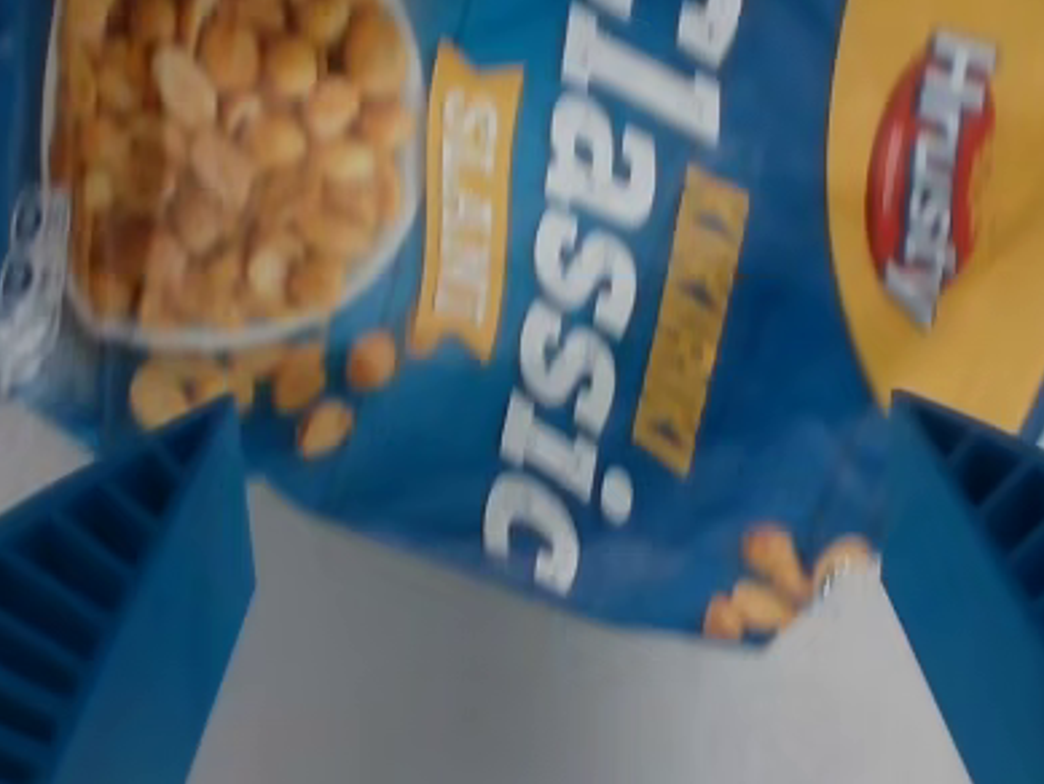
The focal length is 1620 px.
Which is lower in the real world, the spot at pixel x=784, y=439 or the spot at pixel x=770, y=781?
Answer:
spot at pixel x=770, y=781
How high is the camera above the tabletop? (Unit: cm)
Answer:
29.2
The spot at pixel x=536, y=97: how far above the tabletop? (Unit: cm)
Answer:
1.6
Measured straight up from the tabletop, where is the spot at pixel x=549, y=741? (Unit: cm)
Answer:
0.0
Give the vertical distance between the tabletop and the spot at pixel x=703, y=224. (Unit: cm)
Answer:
1.9
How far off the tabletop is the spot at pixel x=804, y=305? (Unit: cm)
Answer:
2.5
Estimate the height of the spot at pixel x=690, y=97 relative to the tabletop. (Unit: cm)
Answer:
1.9
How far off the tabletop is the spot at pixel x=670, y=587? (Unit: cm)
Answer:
2.5
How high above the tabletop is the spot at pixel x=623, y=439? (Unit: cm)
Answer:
2.0
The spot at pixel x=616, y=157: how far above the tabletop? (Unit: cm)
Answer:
1.7
